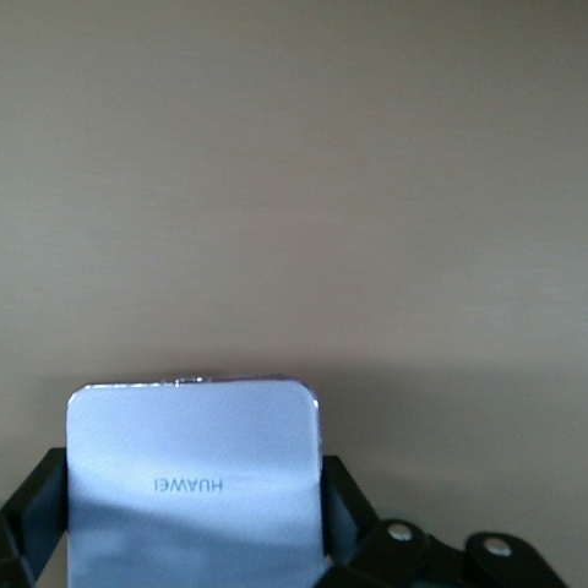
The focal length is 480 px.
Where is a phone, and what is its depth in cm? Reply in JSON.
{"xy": [195, 472], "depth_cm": 13.5}
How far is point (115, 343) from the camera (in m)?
0.17
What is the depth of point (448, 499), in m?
0.17
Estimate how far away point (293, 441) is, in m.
0.14
